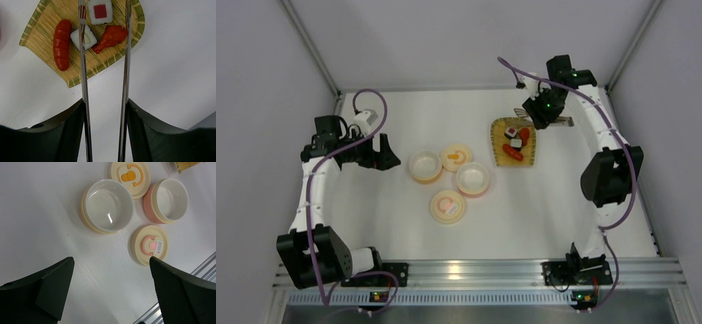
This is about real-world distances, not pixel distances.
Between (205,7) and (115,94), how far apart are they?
267mm

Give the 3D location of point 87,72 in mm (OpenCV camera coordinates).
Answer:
(-43, -20, 274)

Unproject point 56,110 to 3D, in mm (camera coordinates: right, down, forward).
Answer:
(-131, 72, 336)

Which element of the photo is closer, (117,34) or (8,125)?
(117,34)

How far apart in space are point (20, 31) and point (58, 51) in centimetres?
9.9

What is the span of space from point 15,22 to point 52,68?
0.360 ft

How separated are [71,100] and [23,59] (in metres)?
0.138

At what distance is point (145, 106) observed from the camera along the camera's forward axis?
14.01 inches

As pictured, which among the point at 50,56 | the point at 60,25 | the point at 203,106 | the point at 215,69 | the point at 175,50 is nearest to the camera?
the point at 60,25

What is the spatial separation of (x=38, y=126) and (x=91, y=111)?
0.279m

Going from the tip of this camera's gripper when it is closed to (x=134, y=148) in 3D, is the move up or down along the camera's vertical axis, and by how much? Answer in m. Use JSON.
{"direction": "down", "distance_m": 0.030}

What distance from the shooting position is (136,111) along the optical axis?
102 millimetres

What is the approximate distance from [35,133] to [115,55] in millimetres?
235

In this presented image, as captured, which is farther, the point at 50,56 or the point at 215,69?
the point at 215,69

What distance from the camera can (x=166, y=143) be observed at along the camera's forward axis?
5.0cm

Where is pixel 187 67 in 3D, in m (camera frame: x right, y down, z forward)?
(0.196, -0.036, 0.321)

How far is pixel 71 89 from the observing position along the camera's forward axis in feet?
1.043

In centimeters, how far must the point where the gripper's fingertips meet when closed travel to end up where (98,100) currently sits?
19.0

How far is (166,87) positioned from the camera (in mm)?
338

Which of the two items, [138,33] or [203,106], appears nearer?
[138,33]

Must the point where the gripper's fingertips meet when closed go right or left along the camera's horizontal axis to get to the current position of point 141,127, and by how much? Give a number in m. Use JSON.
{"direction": "right", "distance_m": 0.024}

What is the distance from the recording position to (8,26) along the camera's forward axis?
0.253m

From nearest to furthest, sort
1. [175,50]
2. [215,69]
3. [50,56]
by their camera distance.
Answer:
1. [50,56]
2. [175,50]
3. [215,69]

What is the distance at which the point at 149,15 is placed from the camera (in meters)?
0.267

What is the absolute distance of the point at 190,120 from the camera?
0.391m

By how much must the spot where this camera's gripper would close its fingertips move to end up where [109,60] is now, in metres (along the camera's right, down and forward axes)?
(0.006, -0.064, 0.118)

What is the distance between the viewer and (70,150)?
8.5cm
